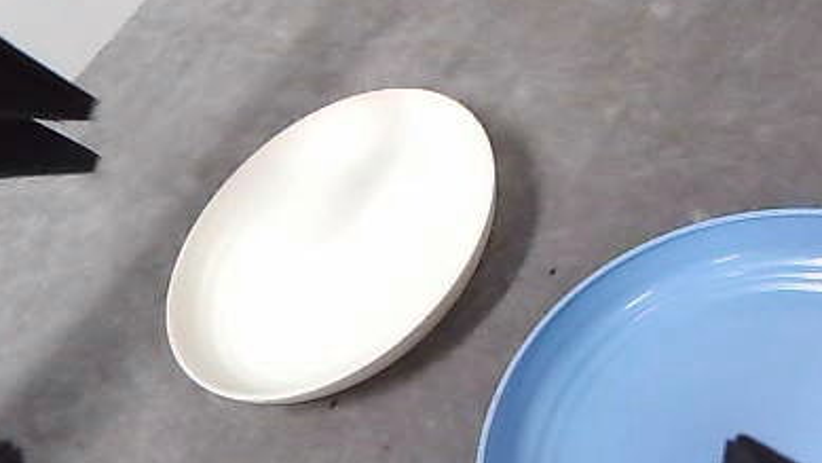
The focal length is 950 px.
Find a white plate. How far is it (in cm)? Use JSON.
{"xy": [334, 244], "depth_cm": 51.9}
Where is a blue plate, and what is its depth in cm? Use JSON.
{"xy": [820, 371], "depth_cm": 34.0}
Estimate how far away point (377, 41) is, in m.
0.62
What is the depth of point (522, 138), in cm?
49.6
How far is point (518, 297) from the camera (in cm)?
43.6
